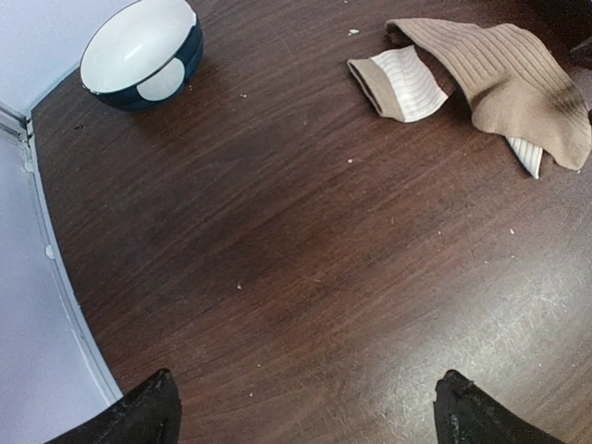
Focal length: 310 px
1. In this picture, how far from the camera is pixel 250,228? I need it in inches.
About 9.3 in
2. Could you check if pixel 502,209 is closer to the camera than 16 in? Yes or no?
Yes
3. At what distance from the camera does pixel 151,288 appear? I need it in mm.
About 233 mm
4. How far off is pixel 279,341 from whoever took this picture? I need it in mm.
About 223 mm
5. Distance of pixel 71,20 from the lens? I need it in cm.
About 23.8 cm
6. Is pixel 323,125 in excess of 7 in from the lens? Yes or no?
Yes
